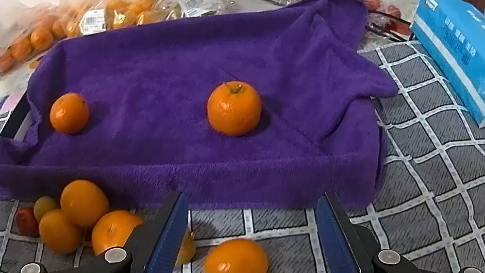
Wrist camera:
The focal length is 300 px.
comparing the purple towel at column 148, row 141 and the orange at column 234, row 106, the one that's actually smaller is the orange.
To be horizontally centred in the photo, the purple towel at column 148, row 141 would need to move right.
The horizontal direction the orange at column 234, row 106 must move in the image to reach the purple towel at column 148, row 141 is left.
